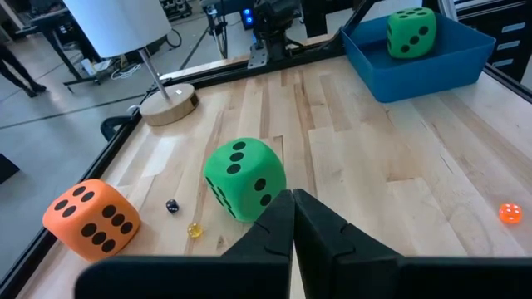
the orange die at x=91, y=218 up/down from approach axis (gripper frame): down: 13.2 cm
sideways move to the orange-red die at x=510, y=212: right: 22.9 cm
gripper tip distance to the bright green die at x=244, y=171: 19.8 cm
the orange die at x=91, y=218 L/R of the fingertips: left
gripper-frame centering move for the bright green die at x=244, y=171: left: 3.7 cm, down: 6.9 cm
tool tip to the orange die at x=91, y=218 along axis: 17.9 cm
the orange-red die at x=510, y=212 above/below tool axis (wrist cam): down: 9.0 cm
